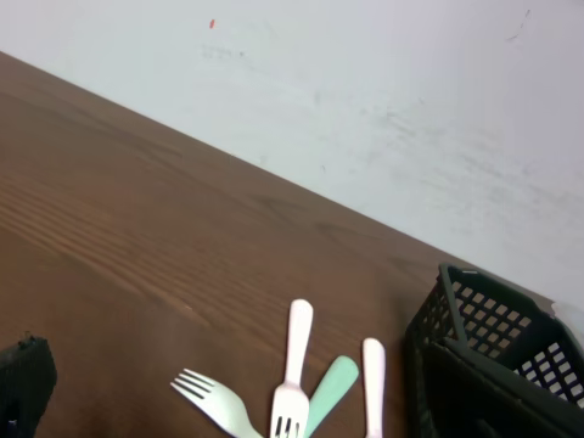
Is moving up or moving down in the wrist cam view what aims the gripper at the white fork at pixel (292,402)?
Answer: Down
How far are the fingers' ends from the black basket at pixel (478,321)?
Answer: 0.378 meters
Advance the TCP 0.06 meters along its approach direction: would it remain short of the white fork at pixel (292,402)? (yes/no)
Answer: Yes
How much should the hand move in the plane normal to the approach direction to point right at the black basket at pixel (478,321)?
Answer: Right by 0.237 meters and down by 0.185 meters
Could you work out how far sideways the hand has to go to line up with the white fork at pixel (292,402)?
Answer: Right by 0.045 meters
